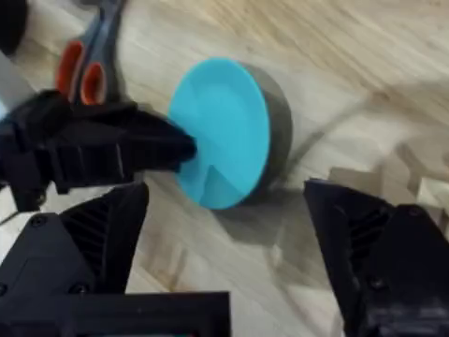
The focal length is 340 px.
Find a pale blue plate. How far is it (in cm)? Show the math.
Position in the image: (218, 109)
Endpoints: (210, 59), (231, 206)
Span in pixels = √((231 − 210)² + (206 − 59)²) = 148 px
True span ≈ 11.2 cm
Distance from the camera = focal length × true span ÷ span in pixels = 340 × 11.2 ÷ 148 = 25.7 cm
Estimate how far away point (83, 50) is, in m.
0.337
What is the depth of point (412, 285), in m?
0.110
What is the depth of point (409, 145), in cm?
22.4
